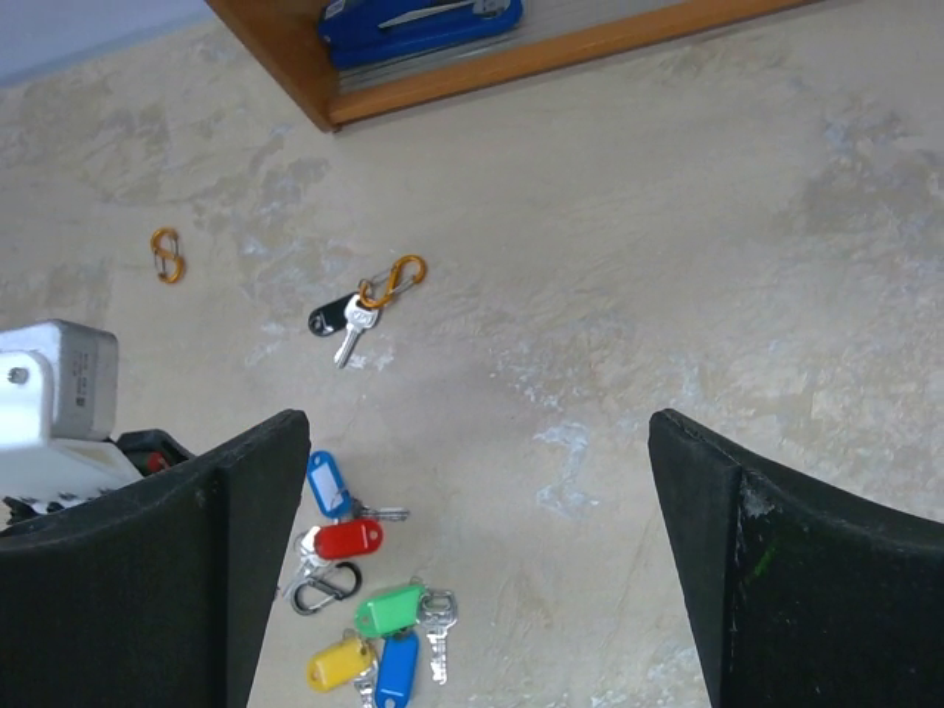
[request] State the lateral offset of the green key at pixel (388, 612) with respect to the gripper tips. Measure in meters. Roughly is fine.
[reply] Left: 0.06 m.
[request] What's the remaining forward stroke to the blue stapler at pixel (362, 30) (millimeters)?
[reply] About 382 mm.
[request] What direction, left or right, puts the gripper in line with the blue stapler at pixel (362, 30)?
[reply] Left.
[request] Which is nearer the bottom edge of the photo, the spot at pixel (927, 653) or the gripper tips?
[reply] The spot at pixel (927, 653).
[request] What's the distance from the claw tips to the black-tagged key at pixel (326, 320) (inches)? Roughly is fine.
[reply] About 12 in.
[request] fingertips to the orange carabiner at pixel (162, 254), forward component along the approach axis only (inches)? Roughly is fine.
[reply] About 11 in.
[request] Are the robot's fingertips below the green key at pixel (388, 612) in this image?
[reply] No.
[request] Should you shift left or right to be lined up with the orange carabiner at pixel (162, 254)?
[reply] Left.
